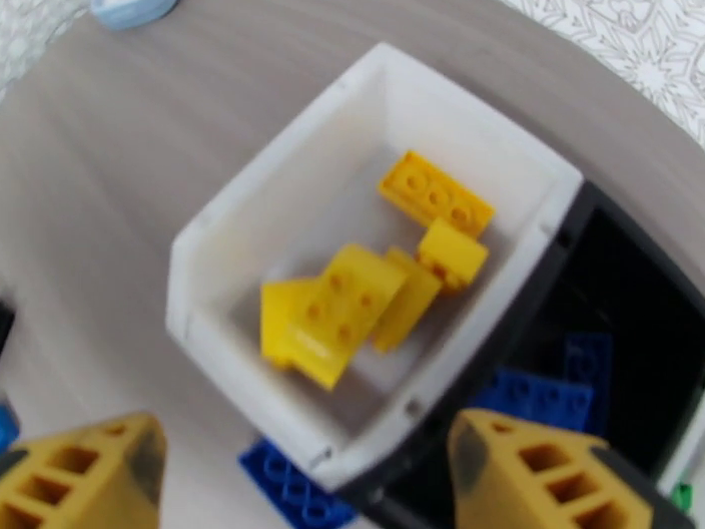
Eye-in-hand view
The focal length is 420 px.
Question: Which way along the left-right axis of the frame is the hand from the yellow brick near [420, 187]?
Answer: left

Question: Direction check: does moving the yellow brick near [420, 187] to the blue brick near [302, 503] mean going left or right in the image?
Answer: left

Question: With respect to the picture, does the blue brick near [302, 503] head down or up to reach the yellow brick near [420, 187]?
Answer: up

